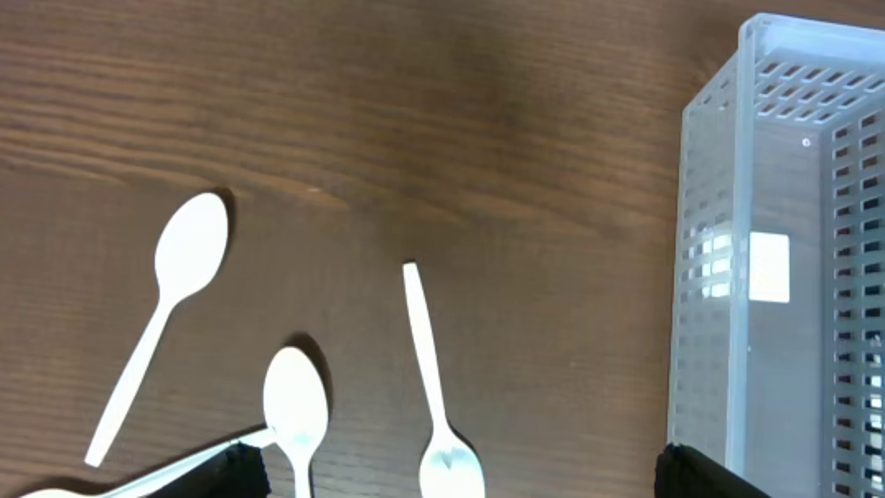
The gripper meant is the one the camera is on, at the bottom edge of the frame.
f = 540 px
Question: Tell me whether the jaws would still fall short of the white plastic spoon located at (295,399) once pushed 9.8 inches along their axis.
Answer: no

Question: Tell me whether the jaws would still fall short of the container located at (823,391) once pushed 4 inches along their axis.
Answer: yes

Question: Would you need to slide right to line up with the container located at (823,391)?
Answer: yes

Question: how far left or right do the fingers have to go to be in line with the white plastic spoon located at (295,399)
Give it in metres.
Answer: 0.093 metres left to line up with the white plastic spoon located at (295,399).

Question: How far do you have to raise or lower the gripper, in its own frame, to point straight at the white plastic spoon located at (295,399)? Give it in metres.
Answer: The up/down move of the end effector in its own frame that lines it up with the white plastic spoon located at (295,399) is 0.125 metres down.

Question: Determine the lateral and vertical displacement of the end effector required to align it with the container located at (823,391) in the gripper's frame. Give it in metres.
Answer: To center the container located at (823,391) on the tool axis, the gripper moves 0.240 metres right and 0.142 metres down.

